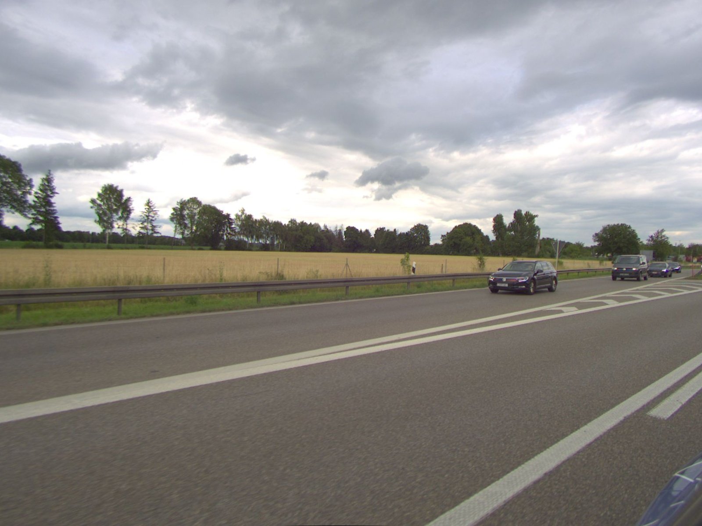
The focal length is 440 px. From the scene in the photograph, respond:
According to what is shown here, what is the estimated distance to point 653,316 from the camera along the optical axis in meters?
11.6

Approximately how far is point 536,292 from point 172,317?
14.8 metres

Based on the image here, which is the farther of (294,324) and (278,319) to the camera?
(278,319)

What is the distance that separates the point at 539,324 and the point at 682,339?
2529 millimetres

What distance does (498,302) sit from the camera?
14.6m

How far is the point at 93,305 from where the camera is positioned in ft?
39.1

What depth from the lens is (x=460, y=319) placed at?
1045 cm

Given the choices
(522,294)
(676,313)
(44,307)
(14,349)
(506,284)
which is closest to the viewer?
(14,349)

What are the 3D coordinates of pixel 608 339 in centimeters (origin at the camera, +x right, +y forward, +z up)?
(475, 819, -136)

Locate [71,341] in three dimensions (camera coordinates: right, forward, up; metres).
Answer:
(-4.74, 7.25, -1.27)

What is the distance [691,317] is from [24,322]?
15723mm

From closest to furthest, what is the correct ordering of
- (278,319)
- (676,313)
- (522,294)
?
(278,319) → (676,313) → (522,294)

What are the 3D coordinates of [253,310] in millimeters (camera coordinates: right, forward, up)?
(-2602, 11607, -1221)

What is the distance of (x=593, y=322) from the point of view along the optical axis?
10.3 meters

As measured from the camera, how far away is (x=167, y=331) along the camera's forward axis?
27.3 feet

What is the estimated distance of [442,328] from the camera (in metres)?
9.08

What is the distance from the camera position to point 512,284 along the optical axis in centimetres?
1893

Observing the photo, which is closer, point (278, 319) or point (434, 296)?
point (278, 319)

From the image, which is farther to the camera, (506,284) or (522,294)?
(506,284)

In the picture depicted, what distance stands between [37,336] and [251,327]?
3.78 metres

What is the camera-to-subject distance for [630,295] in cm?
1795

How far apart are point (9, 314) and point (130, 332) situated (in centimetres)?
383

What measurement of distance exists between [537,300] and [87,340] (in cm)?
1352
